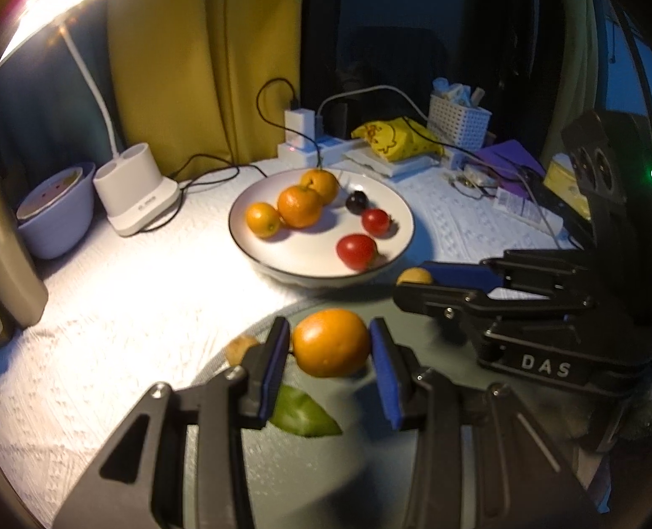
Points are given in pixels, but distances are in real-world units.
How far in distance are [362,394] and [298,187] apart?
18.9 cm

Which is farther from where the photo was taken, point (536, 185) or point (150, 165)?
point (536, 185)

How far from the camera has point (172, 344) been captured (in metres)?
0.162

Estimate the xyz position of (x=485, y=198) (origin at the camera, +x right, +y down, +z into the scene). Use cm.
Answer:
(24.6, -10.1, 33.3)

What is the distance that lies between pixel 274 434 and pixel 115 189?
0.320m

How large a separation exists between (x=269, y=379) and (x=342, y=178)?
0.271 metres

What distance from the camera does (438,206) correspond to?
1.016ft

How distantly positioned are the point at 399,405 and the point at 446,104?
49.8 cm

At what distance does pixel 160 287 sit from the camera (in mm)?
198

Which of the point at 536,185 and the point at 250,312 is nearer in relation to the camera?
the point at 250,312

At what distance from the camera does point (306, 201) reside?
233 millimetres

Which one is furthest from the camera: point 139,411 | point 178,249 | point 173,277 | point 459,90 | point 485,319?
point 459,90

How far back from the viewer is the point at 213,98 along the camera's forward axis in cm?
26.6

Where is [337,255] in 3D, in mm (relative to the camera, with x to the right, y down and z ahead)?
(10, -8, 232)

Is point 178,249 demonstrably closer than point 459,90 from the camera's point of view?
Yes

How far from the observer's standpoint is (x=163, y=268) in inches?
8.42

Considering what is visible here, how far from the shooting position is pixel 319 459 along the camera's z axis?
11.7cm

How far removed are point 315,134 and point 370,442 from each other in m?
0.408

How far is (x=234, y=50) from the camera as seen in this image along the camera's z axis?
233mm

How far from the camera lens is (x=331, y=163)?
37.6 centimetres

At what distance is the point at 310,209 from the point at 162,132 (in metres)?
0.252

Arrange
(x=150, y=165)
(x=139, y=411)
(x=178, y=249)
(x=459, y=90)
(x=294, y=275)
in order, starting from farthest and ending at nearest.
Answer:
(x=459, y=90) > (x=150, y=165) > (x=178, y=249) > (x=294, y=275) > (x=139, y=411)

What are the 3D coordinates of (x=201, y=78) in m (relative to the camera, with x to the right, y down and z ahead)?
(-0.158, -0.234, 0.234)
